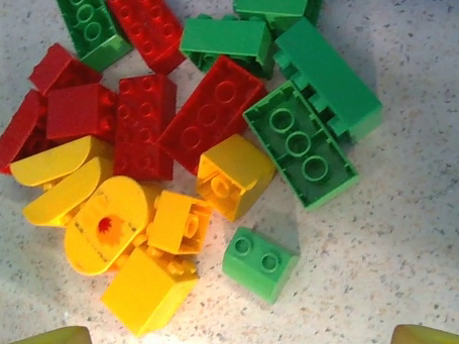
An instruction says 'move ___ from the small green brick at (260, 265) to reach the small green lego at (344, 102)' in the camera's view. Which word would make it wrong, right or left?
Left
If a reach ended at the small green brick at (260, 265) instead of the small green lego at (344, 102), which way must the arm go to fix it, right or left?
Right
